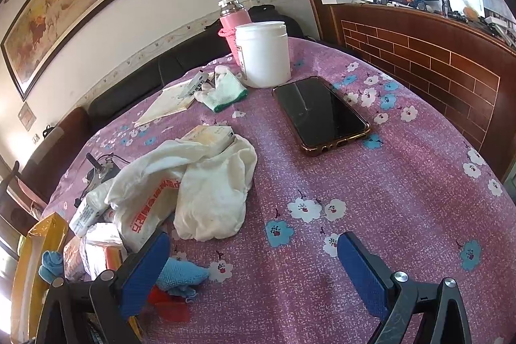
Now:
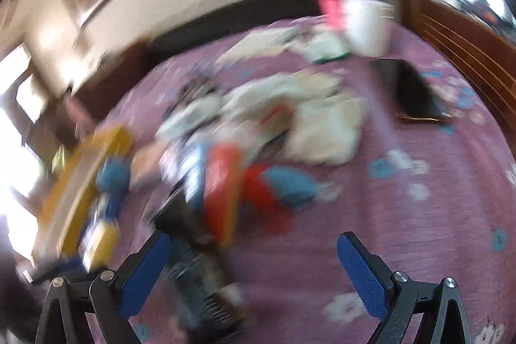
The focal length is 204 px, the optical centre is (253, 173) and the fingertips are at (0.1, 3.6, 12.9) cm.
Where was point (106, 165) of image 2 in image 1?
[43, 258]
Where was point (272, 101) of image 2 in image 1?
[150, 180]
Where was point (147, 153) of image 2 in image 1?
[71, 244]
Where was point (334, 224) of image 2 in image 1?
[229, 308]
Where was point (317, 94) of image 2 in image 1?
[207, 152]
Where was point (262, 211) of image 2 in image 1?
[156, 305]
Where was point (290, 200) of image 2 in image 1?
[177, 291]
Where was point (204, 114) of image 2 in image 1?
[93, 208]
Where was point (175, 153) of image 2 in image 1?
[83, 249]
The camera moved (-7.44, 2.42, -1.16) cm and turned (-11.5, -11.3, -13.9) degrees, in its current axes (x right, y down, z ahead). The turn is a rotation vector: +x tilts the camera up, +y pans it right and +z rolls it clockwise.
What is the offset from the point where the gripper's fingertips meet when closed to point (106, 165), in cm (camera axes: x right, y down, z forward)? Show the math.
In image 1: (43, 258)
Lens distortion: too large to triangulate
Estimated depth ≈ 23.3 cm
Right of the camera ≈ -20.7 cm
Down from the camera ≈ -1.0 cm
From the fingertips = (right, down, depth) - fingertips = (-20.7, -1.0, 23.3) - (0.1, 3.6, 12.9) = (-20.8, -4.6, 10.4) cm
Would the fingertips close on that exact spot? no
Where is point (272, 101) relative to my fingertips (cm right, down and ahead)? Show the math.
In image 1: (150, 180)
Lens distortion: too large to triangulate
Estimated depth ≈ 19.9 cm
Right of the camera ≈ 1.9 cm
Down from the camera ≈ -7.3 cm
From the fingertips = (right, down, depth) - fingertips = (1.9, -7.3, 19.9) - (0.1, 3.6, 12.9) = (1.8, -10.9, 7.0) cm
Would the fingertips close on that exact spot? no
